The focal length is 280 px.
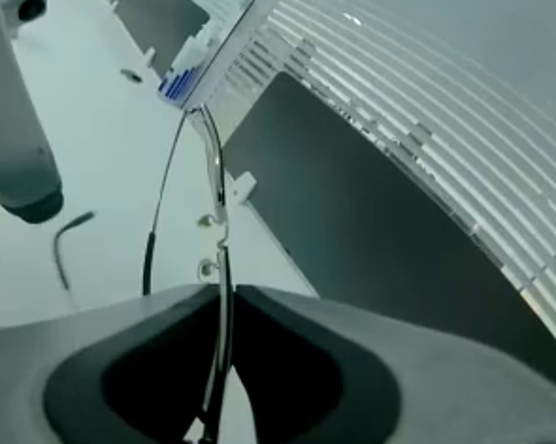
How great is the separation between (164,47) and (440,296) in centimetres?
88.4

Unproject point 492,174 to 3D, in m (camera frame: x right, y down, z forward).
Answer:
(0.332, -0.055, 0.396)

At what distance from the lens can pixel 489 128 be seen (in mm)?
388

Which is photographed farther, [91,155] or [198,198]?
[198,198]

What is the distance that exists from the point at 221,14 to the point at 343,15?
33.4 centimetres

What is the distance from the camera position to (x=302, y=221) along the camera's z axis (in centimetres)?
50.9

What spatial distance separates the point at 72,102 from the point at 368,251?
0.567 m

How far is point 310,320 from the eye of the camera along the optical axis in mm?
87

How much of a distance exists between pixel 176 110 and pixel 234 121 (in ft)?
0.603

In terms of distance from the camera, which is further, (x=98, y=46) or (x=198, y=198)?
(x=98, y=46)

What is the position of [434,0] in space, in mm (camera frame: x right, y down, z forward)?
(298, -366, 383)

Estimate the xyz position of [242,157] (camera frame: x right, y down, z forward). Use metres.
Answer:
(-0.072, -0.130, 0.565)

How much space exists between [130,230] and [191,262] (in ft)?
0.300

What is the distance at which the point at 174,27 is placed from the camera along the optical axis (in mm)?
660

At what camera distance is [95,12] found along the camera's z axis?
0.739 metres

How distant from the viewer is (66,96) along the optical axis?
0.390 meters

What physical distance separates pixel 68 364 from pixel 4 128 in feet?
0.233

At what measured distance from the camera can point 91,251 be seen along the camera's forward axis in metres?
0.284

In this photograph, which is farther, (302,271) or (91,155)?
(302,271)

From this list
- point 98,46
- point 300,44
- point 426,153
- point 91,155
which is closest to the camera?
point 91,155

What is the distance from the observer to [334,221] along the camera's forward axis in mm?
479

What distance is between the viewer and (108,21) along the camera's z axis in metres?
0.758

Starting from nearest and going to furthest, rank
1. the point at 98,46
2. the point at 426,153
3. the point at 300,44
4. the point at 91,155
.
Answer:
1. the point at 91,155
2. the point at 426,153
3. the point at 300,44
4. the point at 98,46
